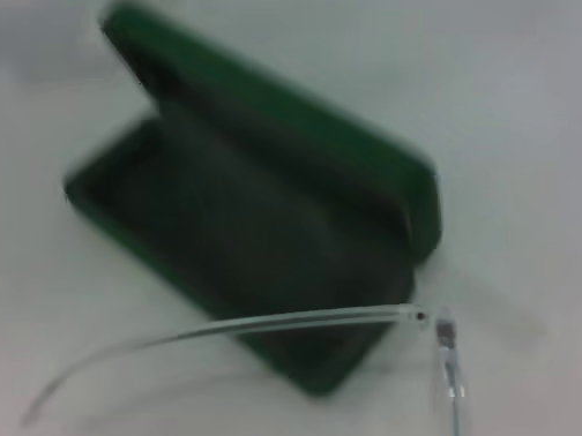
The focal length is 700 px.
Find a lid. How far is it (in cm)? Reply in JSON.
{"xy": [186, 73], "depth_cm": 27.9}
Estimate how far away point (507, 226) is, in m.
0.31
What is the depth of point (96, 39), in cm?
41.5
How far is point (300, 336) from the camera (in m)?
0.28
